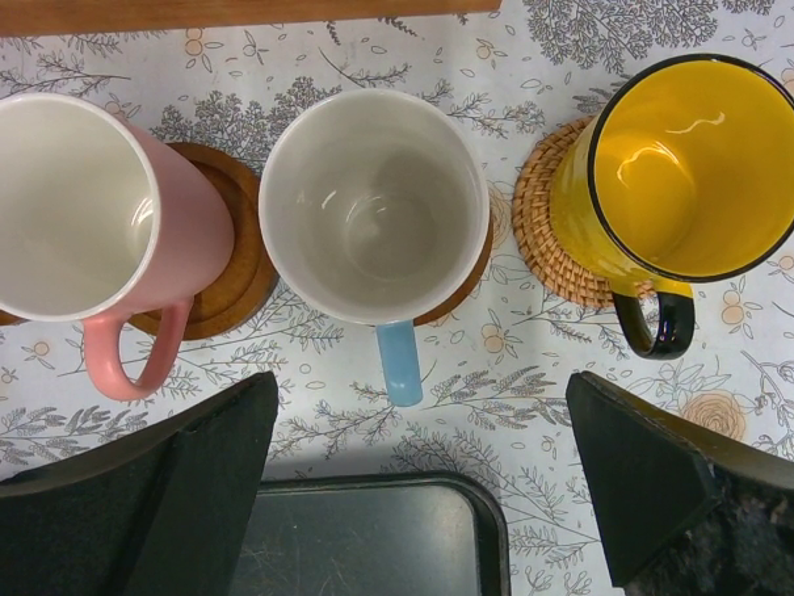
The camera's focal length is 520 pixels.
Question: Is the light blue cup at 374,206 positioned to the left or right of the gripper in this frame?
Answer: left

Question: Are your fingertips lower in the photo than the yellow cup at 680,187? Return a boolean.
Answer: true

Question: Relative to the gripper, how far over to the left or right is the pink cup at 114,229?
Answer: 15.7 centimetres to the left

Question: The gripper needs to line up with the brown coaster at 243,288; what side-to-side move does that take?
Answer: 10.0 centimetres to the left

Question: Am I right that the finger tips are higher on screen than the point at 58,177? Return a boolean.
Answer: false

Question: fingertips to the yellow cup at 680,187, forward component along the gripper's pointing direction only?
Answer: about 14.9 centimetres

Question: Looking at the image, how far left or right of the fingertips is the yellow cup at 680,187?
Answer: 13.7 centimetres to the right

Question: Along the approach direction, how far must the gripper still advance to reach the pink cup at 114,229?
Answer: about 12.0 centimetres

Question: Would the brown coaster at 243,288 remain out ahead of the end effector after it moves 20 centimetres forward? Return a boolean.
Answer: false

